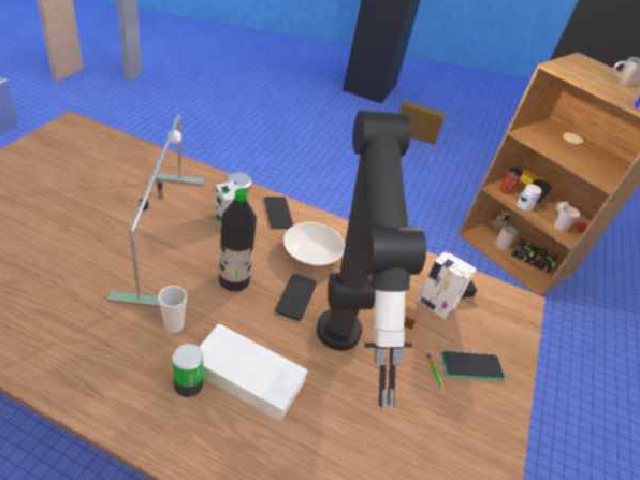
How far away from the viewer does the phone at x=471, y=365 sit (cm)? No need to be exact. Write numbers in words.
one hundred thirty-four centimetres
How far away does the box at x=251, y=372 sit from the point where this was shot (cm)? No need to be exact. Write numbers in words.
one hundred sixteen centimetres
Check if the can at x=188, y=369 is closer to camera than the spot at pixel x=258, y=234. Answer yes or no.
yes
Which has the lower depth value, the spot at pixel x=73, y=465 or the bottle at x=236, y=243?
the bottle at x=236, y=243
What's the distance from my viewpoint to the spot at pixel x=378, y=316 (cm)? No need to be exact. Write numbers in words.
ninety-four centimetres
How far is the spot at pixel x=186, y=369 from me, looking through this camera (cm)? No need to be exact. Write numbers in words.
one hundred six centimetres
Which is at a greater distance from the camera, the spot at pixel x=540, y=78 or the spot at pixel x=384, y=332?
the spot at pixel x=540, y=78
Report the depth value at the spot at pixel x=579, y=373. (Unit: cm) No need to be exact. Write numbers in words.
two hundred twenty-four centimetres
